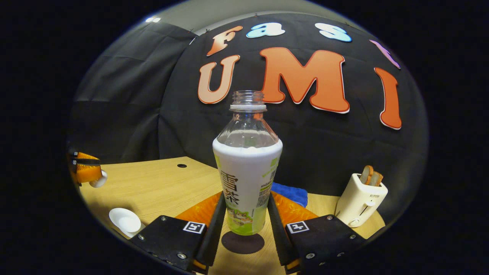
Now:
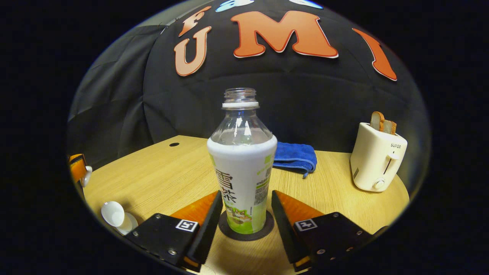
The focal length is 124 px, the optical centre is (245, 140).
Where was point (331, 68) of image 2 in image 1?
[339, 123]
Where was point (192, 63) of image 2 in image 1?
[215, 93]
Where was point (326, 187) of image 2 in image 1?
hidden
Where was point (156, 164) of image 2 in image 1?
[164, 182]
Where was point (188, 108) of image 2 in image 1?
[203, 135]
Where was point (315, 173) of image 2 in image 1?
hidden
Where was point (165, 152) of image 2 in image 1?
[173, 172]
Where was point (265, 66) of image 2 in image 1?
[281, 116]
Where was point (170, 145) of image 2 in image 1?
[178, 165]
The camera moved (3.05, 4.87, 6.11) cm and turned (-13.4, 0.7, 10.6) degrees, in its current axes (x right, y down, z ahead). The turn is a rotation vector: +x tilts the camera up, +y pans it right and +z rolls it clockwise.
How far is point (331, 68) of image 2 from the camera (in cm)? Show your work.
In image 1: (339, 123)
Lens distortion: too large to triangulate
Depth ~ 23.0 cm
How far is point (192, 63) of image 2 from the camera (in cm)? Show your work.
In image 1: (215, 93)
Lens distortion: too large to triangulate
Depth ~ 41.8 cm
